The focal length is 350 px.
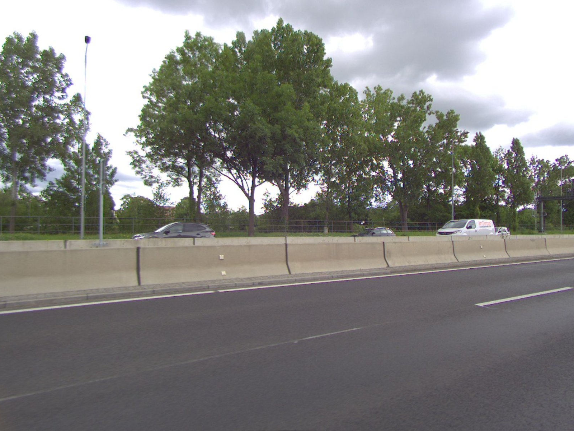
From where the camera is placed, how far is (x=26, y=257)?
20.3ft

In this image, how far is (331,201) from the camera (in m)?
40.1

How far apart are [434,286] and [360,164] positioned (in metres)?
39.1

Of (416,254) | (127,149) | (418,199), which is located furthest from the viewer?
(418,199)

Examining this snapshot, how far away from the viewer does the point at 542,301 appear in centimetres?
654

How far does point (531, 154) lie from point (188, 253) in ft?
265

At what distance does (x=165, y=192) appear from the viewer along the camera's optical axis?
3469 centimetres

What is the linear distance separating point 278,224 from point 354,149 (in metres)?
11.1

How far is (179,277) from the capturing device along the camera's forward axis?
7425mm

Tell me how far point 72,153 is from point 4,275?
105 ft

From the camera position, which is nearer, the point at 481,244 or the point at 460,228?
the point at 481,244

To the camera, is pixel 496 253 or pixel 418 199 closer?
pixel 496 253

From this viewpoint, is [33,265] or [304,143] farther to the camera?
[304,143]

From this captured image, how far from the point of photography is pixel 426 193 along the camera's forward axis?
52721mm

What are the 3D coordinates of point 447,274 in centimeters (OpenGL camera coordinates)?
(423, -150, -927)

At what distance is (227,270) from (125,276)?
2.11m

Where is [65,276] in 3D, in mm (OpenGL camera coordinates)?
(-4049, -1077, -6469)

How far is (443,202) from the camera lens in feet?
183

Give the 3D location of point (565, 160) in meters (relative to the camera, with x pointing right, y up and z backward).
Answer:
(52.52, 10.01, -66.49)

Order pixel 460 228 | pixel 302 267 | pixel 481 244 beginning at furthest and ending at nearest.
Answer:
pixel 460 228, pixel 481 244, pixel 302 267

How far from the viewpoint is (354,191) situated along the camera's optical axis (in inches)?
1673

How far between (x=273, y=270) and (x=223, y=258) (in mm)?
1292

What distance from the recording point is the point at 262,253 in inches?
341
